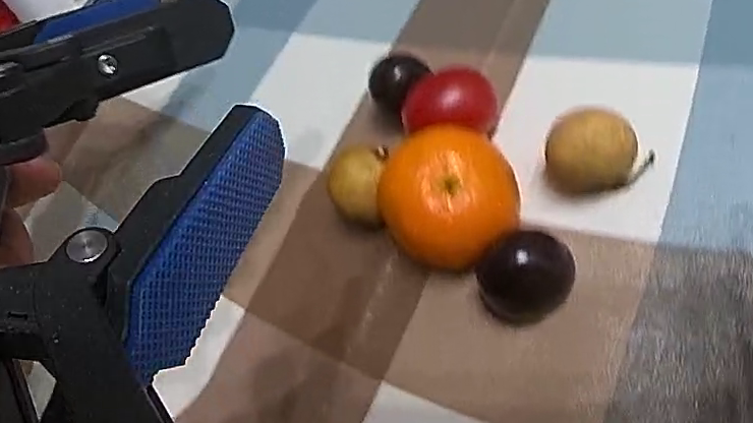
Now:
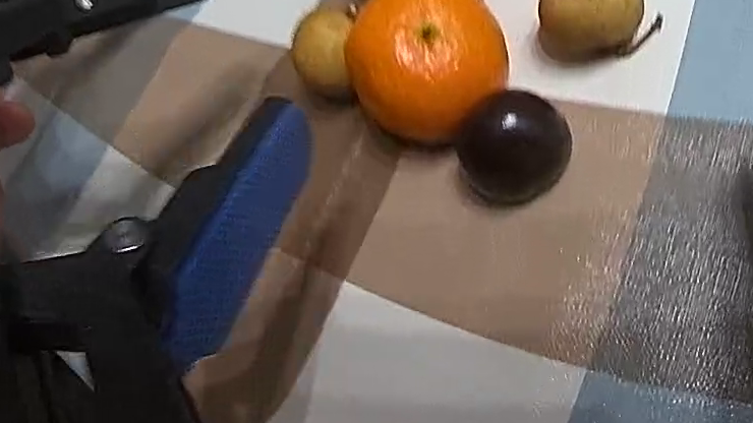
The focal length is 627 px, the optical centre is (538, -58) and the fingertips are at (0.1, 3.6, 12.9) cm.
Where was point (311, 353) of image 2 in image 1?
out of view
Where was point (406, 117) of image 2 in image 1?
[432, 250]
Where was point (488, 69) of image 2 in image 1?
[503, 210]
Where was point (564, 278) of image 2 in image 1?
[570, 381]
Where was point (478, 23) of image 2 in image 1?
[492, 169]
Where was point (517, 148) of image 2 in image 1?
[528, 276]
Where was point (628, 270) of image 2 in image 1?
[623, 375]
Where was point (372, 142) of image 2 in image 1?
[402, 265]
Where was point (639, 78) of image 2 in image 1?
[634, 208]
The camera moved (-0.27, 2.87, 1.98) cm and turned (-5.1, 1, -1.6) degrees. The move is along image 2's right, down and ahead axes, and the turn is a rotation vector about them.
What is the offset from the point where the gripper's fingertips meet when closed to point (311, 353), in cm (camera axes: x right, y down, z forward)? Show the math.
In image 1: out of view, so can't triangulate
Estimated depth: about 12.2 cm
Right of the camera: about -5.6 cm
Down from the camera: about 10.1 cm
Offset = (right, down, depth) - fingertips = (-5.6, 10.1, 12.2) - (0.1, 3.6, 12.9) = (-5.7, 6.5, -0.7) cm
Would closing now pinch that exact spot? no
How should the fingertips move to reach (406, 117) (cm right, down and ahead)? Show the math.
In image 1: (432, 250)
Lens distortion: too large to triangulate
Estimated depth: about 14.2 cm
Right of the camera: about -3.1 cm
Down from the camera: about 4.1 cm
Offset = (right, down, depth) - fingertips = (-3.1, 4.1, 14.2) - (0.1, 3.6, 12.9) = (-3.2, 0.5, 1.3) cm
Would closing now pinch that exact spot? maybe
